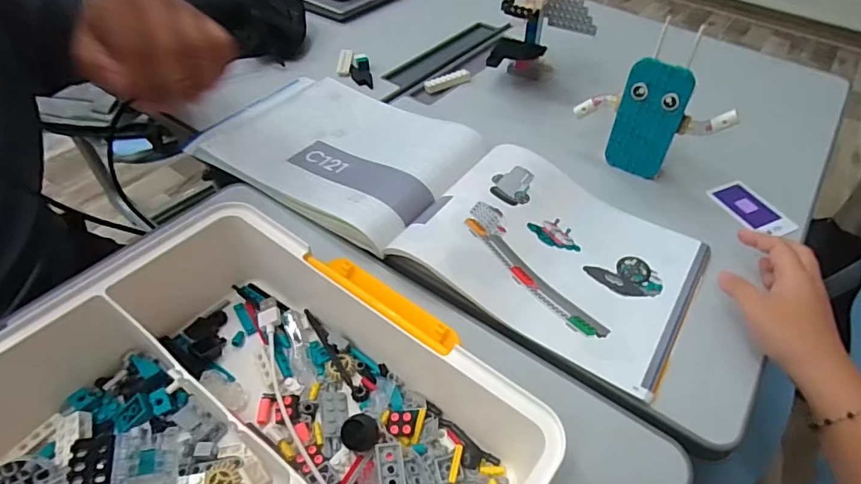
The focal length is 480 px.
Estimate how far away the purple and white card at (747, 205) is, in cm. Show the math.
Endpoints: (719, 186), (784, 235)
Real size ≈ 8.7 cm
Size in the image = √((784 - 719)² + (235 - 186)²) = 81 px
Distance from the camera = focal length · real size / size in the image = 480 · 8.7 / 81 = 51.6 cm
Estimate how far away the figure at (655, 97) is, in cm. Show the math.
Endpoints: (574, 114), (706, 26)
Real size ≈ 16.5 cm
Size in the image = √((706 - 574)² + (114 - 26)²) = 159 px
Distance from the camera = focal length · real size / size in the image = 480 · 16.5 / 159 = 49.8 cm
